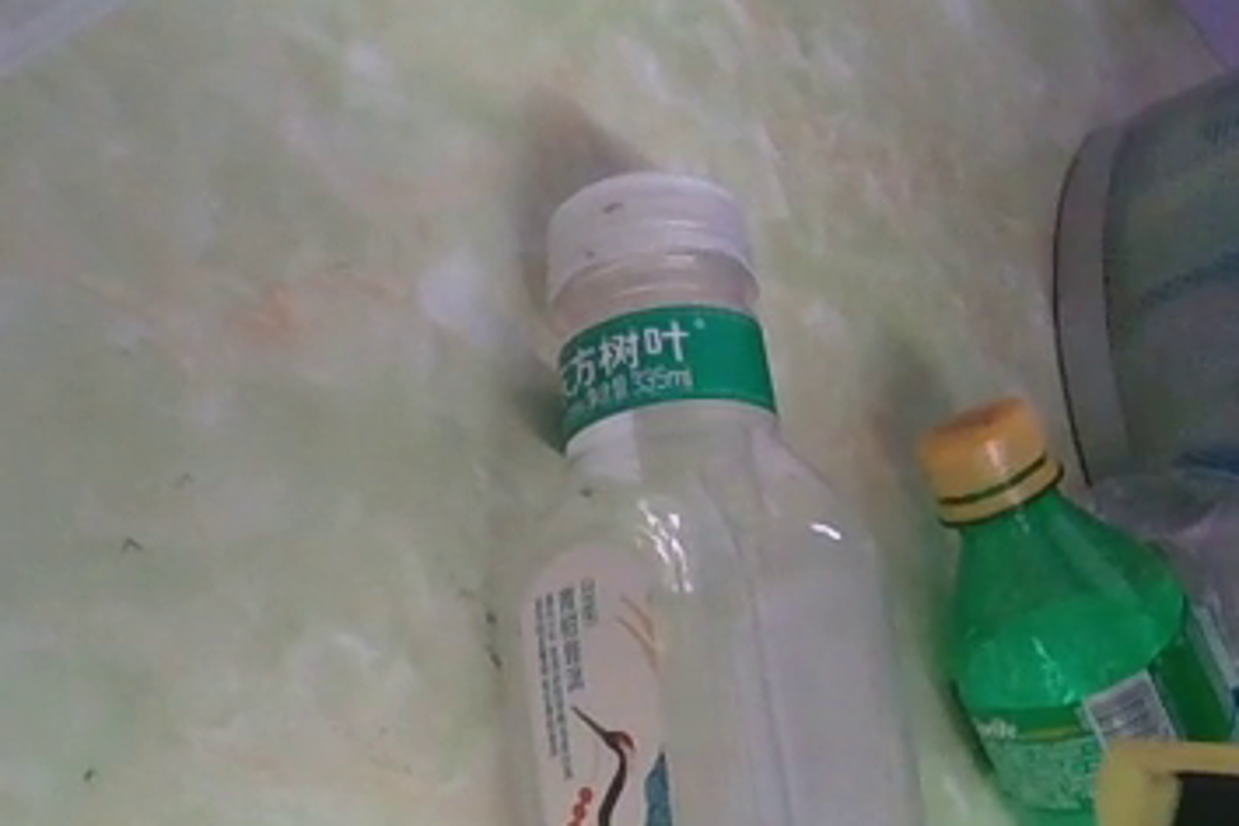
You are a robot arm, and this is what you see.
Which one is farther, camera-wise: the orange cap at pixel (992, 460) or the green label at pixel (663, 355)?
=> the orange cap
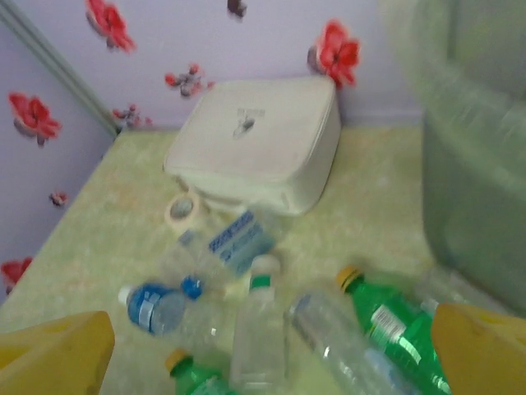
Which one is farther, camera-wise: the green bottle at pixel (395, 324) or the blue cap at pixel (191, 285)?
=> the blue cap
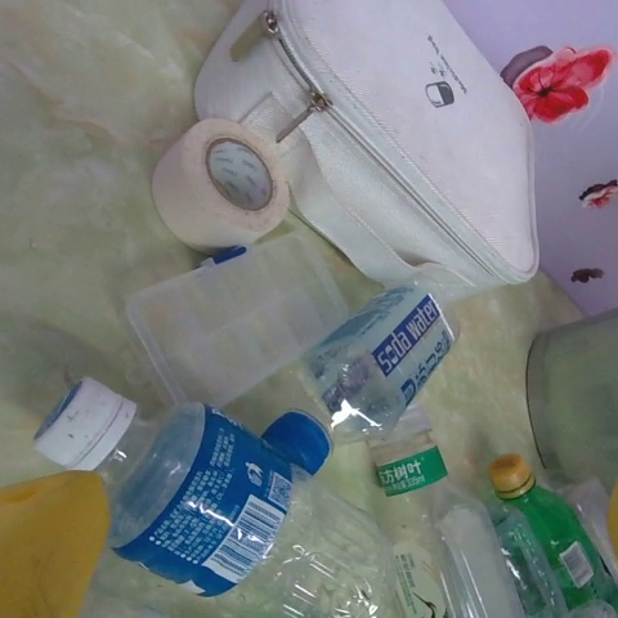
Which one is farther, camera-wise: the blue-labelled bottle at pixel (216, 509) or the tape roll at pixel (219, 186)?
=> the tape roll
